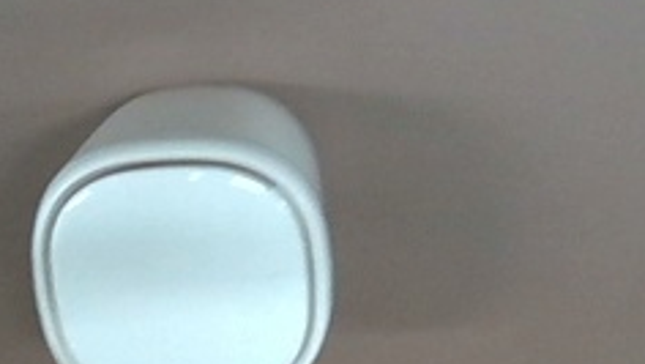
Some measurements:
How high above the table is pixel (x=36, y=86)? 0.0 cm
